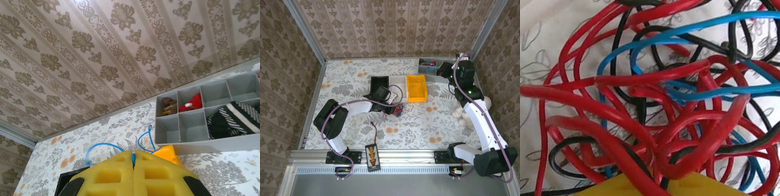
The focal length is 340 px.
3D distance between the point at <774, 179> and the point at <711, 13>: 6.6 centimetres
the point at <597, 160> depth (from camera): 11.1 centimetres
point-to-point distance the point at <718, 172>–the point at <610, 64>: 6.0 centimetres
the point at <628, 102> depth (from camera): 12.0 centimetres
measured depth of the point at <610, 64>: 11.6 centimetres
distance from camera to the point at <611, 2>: 11.7 centimetres
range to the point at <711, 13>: 13.0 centimetres
